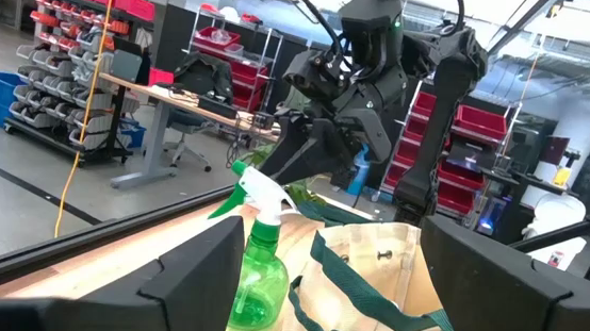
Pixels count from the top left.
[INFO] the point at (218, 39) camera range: 4.14 metres
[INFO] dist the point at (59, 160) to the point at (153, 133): 0.77 metres
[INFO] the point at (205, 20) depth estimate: 4.28 metres
